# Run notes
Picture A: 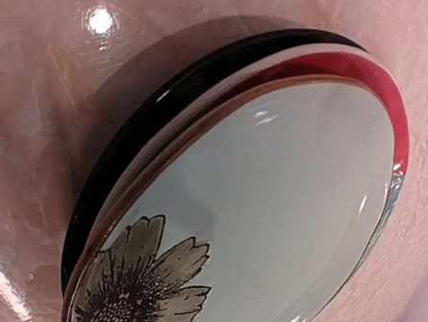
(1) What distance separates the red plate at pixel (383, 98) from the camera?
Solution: 0.150 metres.
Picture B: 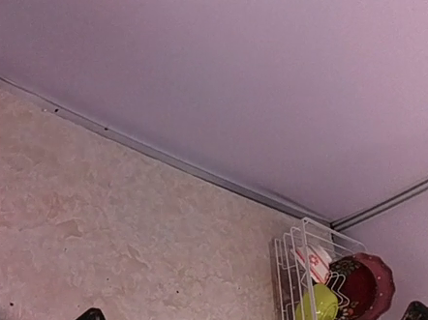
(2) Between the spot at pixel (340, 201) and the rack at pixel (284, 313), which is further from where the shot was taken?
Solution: The spot at pixel (340, 201).
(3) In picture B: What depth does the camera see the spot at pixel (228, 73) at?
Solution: 0.550 metres.
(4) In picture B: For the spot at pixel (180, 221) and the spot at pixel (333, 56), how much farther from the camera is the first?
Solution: 0.120 metres.
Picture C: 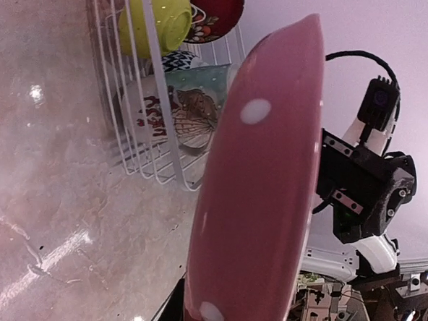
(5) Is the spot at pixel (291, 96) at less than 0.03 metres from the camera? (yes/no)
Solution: No.
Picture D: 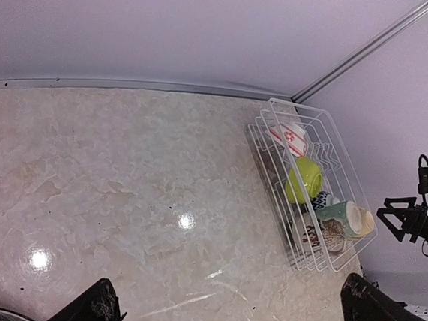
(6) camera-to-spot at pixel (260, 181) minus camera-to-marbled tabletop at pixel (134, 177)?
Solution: 0.178 metres.
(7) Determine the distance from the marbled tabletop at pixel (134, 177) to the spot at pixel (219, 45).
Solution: 0.329 metres.
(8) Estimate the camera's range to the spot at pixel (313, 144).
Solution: 0.834 metres.
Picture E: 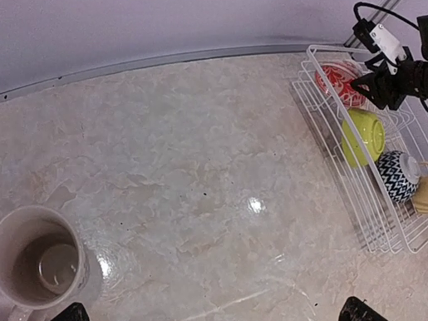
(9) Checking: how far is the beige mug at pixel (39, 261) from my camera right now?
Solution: 0.312 metres.
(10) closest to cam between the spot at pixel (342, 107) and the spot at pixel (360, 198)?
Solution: The spot at pixel (342, 107).
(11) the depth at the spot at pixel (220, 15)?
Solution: 0.515 metres.
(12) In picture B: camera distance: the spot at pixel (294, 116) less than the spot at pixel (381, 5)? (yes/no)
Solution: No.
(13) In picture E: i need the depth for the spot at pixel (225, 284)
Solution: 0.383 metres.
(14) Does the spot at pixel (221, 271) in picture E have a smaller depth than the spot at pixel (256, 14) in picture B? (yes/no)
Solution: Yes.
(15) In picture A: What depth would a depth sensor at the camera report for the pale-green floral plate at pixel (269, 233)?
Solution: 0.164 metres.
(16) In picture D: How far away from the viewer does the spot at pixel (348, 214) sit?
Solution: 0.470 metres.
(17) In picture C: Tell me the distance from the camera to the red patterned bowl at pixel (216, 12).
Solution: 0.391 metres.
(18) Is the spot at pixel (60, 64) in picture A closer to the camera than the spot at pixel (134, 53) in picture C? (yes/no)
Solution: Yes.
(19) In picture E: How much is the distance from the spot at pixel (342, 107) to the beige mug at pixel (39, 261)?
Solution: 0.506 metres.
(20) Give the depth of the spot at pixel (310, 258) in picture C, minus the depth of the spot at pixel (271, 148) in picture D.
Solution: -0.176 metres.
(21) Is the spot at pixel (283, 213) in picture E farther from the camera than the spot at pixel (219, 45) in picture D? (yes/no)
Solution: No.
